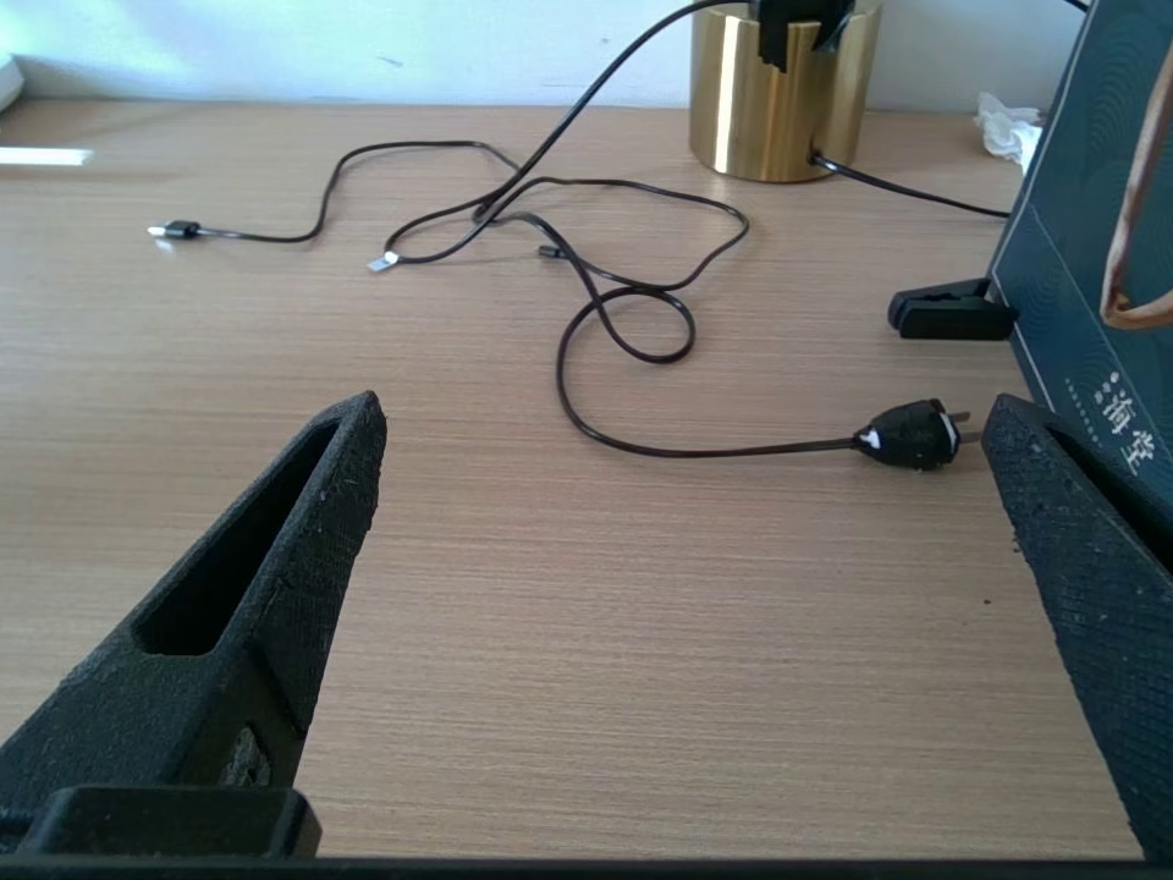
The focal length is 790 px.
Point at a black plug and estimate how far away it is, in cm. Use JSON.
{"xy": [910, 438], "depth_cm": 34.5}
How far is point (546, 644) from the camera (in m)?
0.30
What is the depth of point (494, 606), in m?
0.31
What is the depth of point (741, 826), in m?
0.25
